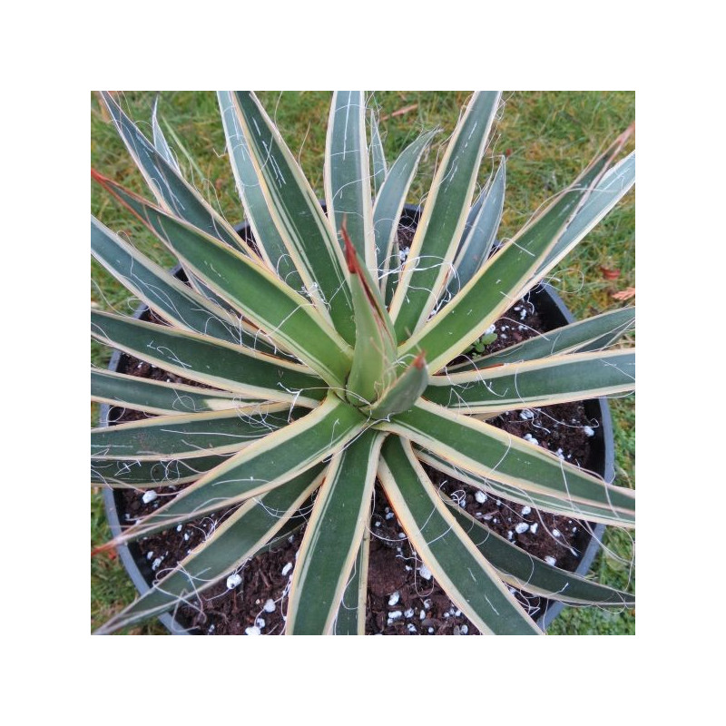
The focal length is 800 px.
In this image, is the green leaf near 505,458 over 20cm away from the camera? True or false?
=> True.
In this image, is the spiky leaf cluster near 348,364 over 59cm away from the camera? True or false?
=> False.
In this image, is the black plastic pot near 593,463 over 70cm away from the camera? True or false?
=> False.
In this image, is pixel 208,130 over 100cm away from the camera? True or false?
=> False.
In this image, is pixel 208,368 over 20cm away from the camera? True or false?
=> True.
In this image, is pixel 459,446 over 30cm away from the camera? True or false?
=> True.
